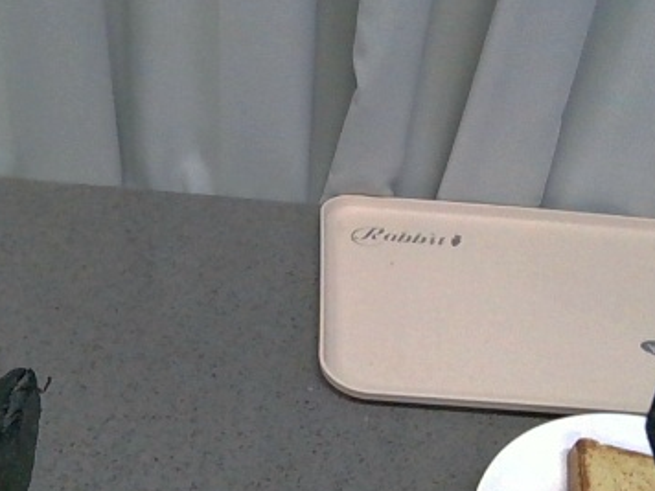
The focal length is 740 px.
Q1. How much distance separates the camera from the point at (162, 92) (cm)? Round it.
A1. 65

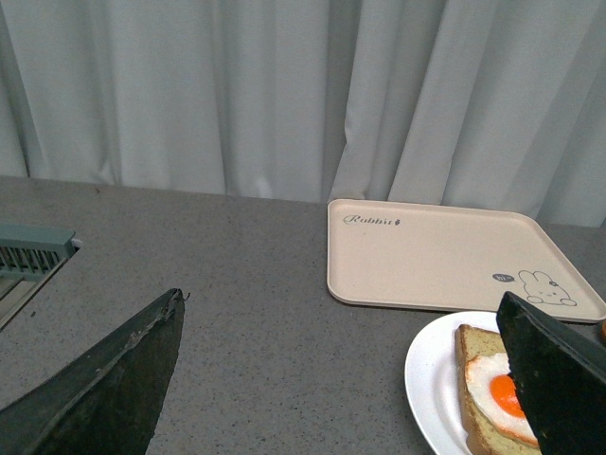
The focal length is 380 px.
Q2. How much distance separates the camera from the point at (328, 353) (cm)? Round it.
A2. 42

